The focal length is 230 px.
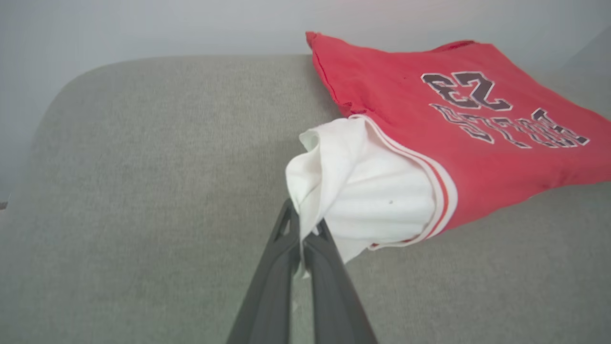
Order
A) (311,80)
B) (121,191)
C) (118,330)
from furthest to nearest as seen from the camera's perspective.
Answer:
(311,80) → (121,191) → (118,330)

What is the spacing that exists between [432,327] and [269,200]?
0.17 meters

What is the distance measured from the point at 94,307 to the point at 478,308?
31.7 centimetres

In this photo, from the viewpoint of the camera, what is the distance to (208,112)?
0.911ft

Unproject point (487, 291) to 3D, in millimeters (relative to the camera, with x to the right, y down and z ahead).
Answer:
(161, 110, 197)

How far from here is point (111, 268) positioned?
193 mm

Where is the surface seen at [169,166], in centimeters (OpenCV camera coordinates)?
(-13.8, 0.1, 24.1)

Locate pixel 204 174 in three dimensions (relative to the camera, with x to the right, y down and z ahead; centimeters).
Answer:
(-10.0, 0.9, 23.7)

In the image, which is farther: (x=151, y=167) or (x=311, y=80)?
(x=311, y=80)

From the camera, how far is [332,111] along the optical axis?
284mm

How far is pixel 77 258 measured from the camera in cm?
19.7

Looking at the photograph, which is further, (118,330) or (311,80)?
(311,80)

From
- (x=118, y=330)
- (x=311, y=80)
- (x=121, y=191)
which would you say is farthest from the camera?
(x=311, y=80)

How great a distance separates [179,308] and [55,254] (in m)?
0.13

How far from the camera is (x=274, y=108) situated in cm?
28.4

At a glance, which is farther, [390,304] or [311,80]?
[311,80]

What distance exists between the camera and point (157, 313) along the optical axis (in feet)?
0.59

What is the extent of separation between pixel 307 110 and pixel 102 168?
0.755 feet

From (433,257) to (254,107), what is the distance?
0.804 ft

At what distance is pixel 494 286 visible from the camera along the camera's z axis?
199 mm

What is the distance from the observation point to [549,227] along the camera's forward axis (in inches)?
8.99

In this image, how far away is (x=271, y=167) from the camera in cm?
24.1

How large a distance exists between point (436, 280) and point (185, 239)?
0.22 meters
